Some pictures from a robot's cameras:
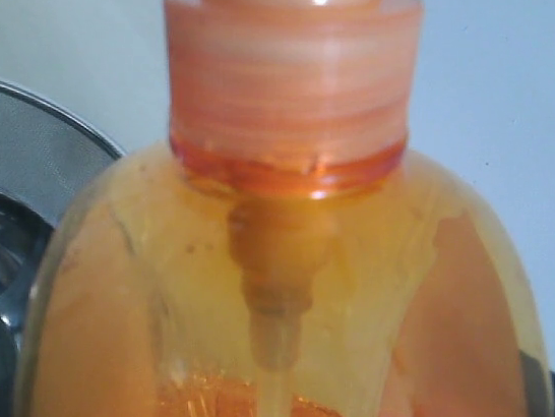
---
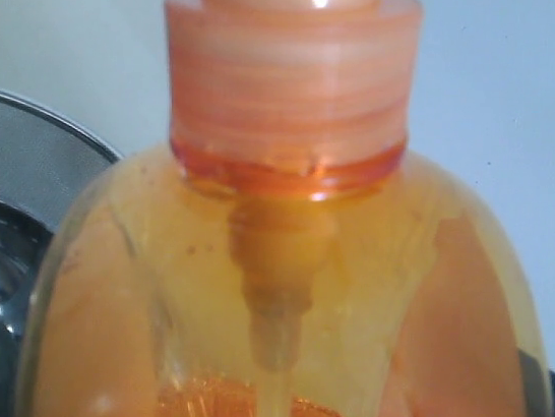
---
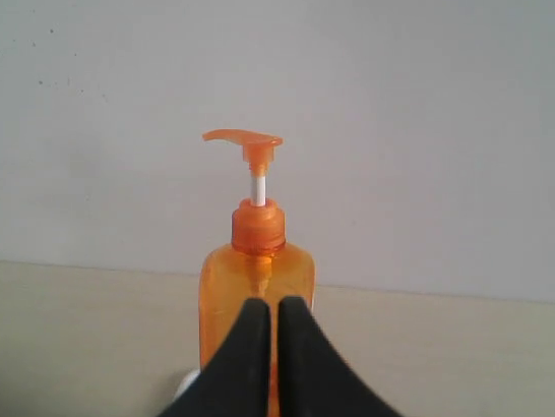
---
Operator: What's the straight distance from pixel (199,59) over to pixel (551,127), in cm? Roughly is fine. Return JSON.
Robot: {"value_cm": 43}
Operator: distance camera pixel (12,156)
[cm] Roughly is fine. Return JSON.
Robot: {"value_cm": 73}
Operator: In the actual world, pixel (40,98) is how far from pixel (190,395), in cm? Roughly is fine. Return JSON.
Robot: {"value_cm": 71}
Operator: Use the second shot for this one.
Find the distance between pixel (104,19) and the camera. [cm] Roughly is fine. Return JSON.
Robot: {"value_cm": 41}
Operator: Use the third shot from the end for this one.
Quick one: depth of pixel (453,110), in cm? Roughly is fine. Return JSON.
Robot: {"value_cm": 37}
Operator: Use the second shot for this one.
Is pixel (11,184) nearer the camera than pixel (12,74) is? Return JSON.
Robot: {"value": true}
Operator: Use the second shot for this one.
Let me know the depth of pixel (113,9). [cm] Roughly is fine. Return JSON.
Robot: {"value_cm": 40}
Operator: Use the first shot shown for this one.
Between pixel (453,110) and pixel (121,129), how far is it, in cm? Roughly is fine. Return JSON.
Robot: {"value_cm": 25}
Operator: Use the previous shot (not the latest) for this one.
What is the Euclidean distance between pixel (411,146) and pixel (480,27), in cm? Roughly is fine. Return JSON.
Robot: {"value_cm": 10}
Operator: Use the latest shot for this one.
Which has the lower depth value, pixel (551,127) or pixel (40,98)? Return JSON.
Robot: {"value": "pixel (551,127)"}
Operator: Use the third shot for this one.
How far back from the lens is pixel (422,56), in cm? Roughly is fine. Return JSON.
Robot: {"value_cm": 58}
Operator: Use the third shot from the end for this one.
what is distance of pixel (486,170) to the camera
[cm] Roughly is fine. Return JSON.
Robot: {"value_cm": 36}
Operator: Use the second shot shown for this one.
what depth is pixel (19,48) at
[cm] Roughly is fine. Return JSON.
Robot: {"value_cm": 40}
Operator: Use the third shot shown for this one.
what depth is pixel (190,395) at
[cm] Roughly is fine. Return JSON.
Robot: {"value_cm": 8}
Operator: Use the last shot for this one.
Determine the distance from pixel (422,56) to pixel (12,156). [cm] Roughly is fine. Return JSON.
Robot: {"value_cm": 58}
